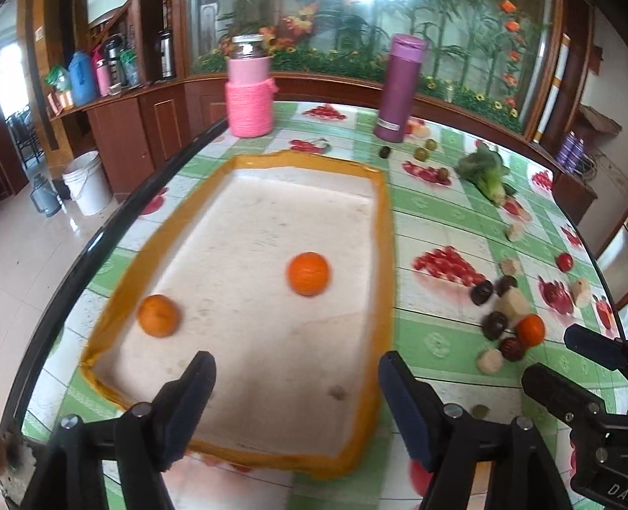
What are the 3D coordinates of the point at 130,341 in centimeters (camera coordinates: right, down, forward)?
(-14.4, 6.5, 16.9)

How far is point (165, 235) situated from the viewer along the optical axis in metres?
0.213

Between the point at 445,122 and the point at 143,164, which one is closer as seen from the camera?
the point at 445,122

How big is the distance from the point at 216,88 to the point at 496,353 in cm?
141.3

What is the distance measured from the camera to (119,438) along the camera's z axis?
0.047 m

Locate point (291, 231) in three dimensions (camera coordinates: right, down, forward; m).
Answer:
(-0.023, -0.024, 0.272)

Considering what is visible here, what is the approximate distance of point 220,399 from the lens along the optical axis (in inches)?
6.05

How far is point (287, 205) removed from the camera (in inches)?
11.79

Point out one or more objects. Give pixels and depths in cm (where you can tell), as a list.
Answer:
- paler orange [159, 315]: 16.5 cm
- brighter orange [308, 273]: 20.6 cm
- tray [382, 262]

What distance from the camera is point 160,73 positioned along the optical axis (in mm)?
1064

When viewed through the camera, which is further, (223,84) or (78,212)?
(78,212)

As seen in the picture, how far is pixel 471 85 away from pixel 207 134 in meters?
1.301

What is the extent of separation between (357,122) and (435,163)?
0.195 meters

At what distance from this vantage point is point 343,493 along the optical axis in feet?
0.393

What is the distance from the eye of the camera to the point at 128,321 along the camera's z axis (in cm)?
17.3

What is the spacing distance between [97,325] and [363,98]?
1.260 meters

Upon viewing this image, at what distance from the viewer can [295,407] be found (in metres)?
0.156

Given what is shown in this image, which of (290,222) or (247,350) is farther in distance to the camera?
(290,222)
